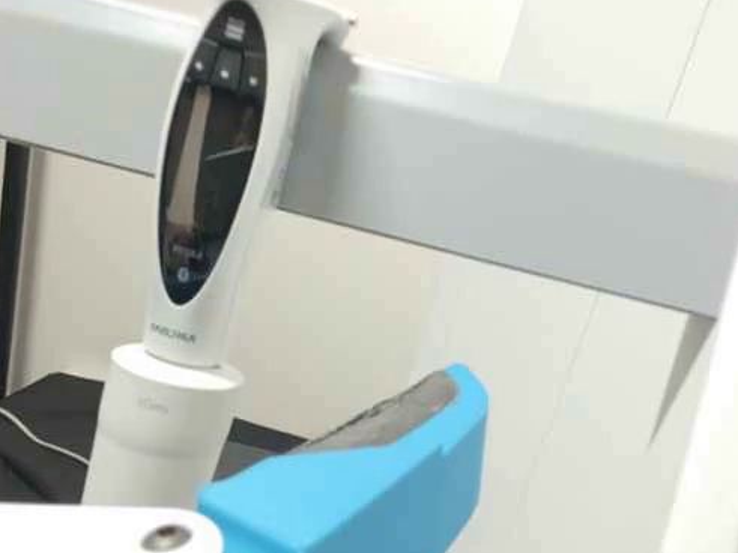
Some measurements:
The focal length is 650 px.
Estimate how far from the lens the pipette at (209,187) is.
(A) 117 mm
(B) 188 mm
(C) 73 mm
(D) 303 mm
(B) 188 mm

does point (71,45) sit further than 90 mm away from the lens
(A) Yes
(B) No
(A) Yes

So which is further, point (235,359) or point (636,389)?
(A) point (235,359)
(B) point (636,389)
(A) point (235,359)

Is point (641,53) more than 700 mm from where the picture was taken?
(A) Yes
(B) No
(B) No

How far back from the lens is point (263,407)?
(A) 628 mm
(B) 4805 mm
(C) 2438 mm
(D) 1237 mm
(D) 1237 mm

